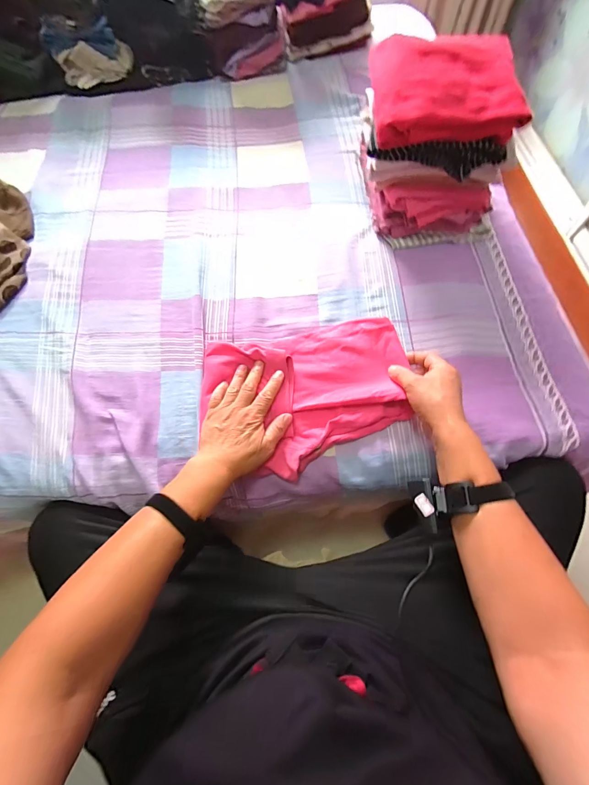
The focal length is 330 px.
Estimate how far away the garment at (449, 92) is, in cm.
49.4
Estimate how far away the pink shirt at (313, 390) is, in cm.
52.2
